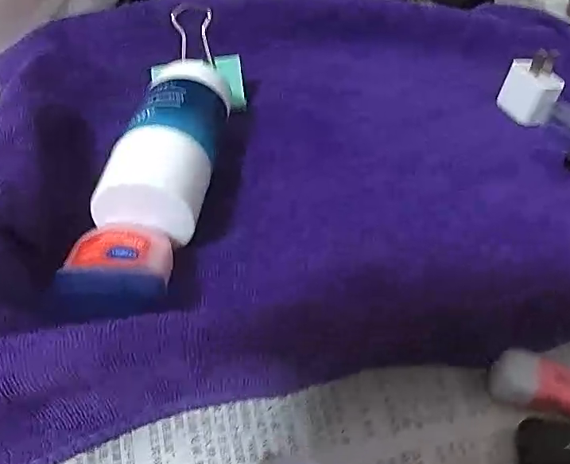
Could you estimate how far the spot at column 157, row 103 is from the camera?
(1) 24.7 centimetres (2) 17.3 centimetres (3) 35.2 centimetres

(2) 17.3 centimetres

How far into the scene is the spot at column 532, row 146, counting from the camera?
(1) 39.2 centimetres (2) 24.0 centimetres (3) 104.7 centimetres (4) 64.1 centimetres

(2) 24.0 centimetres

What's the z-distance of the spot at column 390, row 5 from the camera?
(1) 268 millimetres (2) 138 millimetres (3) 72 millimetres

(1) 268 millimetres

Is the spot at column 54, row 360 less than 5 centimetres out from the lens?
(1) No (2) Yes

(1) No

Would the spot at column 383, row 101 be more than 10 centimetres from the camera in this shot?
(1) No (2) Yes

(2) Yes

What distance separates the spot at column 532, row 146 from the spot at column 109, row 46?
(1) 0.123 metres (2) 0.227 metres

(2) 0.227 metres

